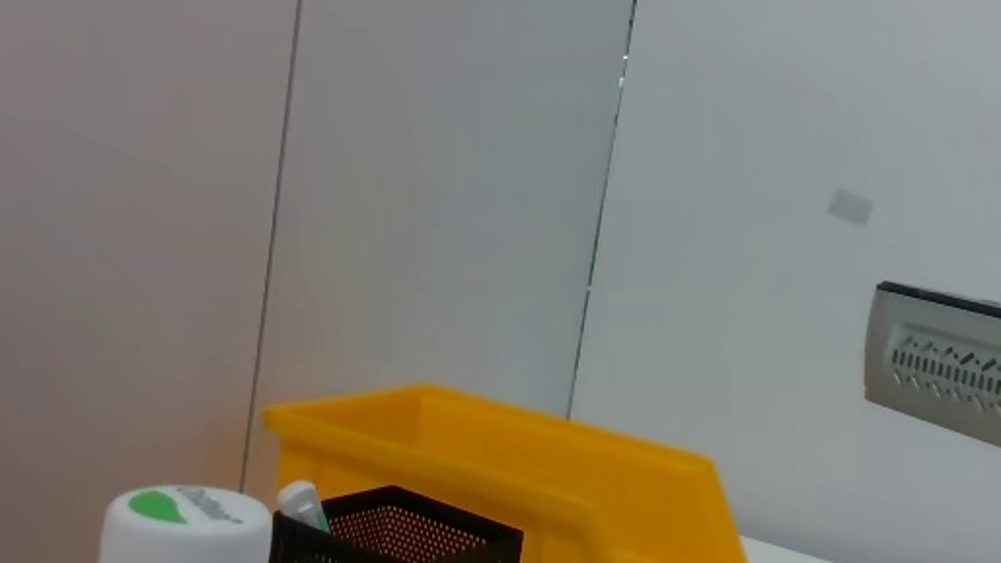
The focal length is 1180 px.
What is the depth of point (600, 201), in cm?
95.7
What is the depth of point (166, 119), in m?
0.531
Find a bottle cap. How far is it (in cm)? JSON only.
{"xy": [184, 548], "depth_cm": 22.5}
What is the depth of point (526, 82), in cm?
81.0
